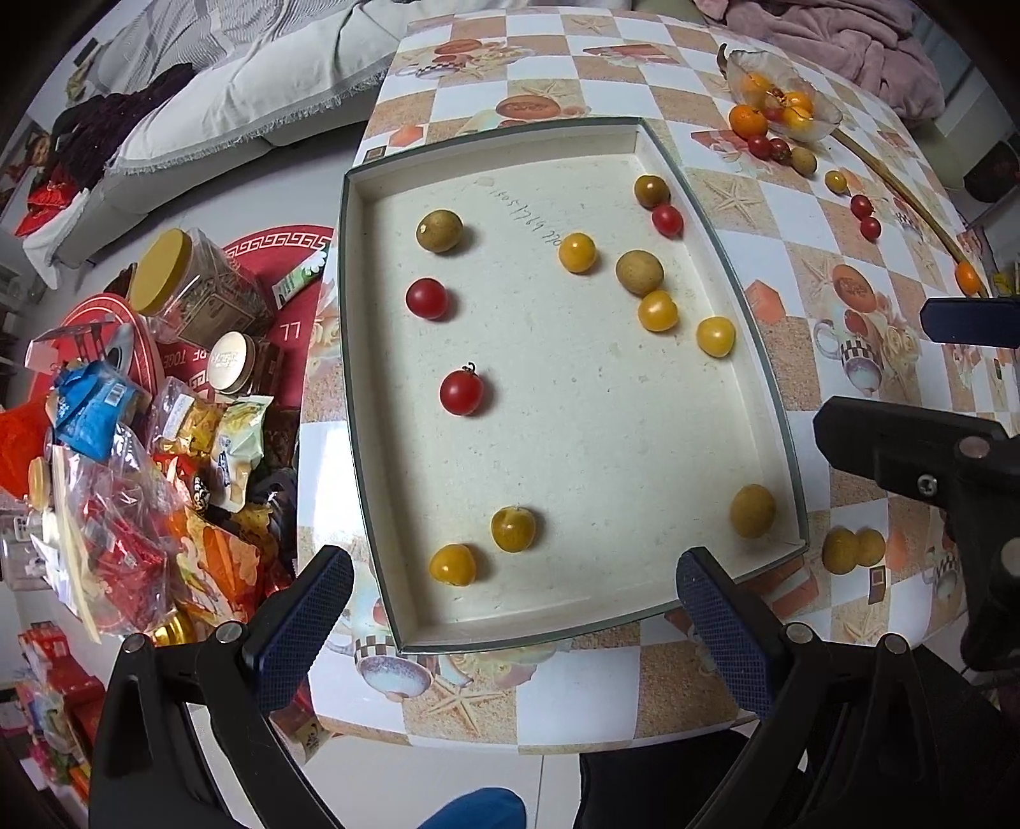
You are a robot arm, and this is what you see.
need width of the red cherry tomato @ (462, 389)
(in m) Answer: The red cherry tomato @ (462, 389): about 0.023 m.
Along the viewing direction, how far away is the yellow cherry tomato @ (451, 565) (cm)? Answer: Depth: 17.6 cm.
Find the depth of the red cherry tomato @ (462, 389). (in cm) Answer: It's roughly 18.7 cm from the lens.
